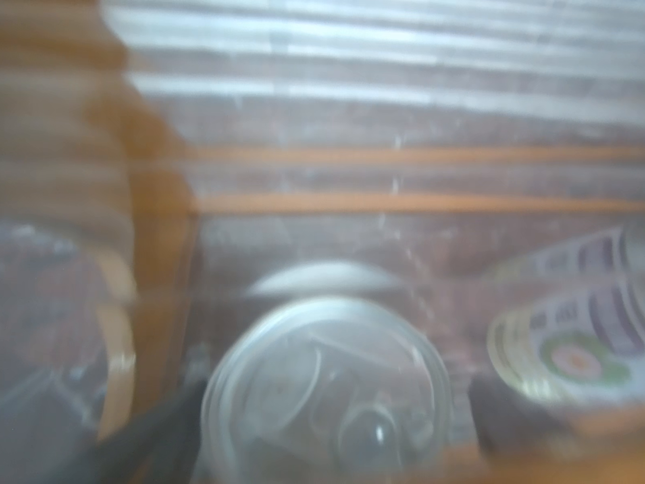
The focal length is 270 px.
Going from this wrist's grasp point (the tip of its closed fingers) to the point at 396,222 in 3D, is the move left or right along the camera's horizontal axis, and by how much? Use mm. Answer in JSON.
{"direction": "right", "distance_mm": 50}

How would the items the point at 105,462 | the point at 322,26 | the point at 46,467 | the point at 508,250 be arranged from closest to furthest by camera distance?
the point at 105,462, the point at 46,467, the point at 508,250, the point at 322,26

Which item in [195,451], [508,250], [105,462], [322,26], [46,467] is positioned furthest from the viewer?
[322,26]

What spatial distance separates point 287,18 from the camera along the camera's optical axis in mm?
319

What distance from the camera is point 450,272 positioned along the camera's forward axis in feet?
0.615

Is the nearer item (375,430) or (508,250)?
(375,430)

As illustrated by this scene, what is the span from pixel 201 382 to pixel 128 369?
39 mm

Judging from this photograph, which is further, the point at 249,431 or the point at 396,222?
the point at 396,222

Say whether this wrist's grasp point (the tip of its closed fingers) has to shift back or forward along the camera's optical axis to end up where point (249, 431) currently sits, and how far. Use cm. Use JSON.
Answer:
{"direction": "back", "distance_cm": 1.8}

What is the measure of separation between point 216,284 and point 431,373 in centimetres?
13.5

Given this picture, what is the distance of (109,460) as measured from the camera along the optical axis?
0.065m

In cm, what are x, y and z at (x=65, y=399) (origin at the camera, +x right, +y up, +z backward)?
(-13.1, -7.6, -14.7)

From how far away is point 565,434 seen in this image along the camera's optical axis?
14.7cm

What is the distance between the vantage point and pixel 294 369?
0.084m

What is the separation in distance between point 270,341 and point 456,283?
0.148 m

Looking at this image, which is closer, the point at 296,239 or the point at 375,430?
the point at 375,430

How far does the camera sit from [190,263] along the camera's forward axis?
17.8 cm

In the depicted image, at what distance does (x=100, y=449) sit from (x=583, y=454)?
21.5cm

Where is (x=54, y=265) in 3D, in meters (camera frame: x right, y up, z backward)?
(-0.164, -0.014, -0.177)

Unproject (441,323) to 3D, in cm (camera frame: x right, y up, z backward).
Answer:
(7.7, -4.9, -17.2)

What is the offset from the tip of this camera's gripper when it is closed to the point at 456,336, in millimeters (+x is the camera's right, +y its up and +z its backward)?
(80, -6, -73)

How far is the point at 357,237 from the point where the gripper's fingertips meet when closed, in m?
0.115

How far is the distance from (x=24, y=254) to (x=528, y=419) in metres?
0.265

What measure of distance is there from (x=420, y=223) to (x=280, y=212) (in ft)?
0.348

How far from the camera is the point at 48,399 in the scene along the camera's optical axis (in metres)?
0.147

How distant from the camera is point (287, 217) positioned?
0.652 ft

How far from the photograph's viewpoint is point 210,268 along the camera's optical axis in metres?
0.178
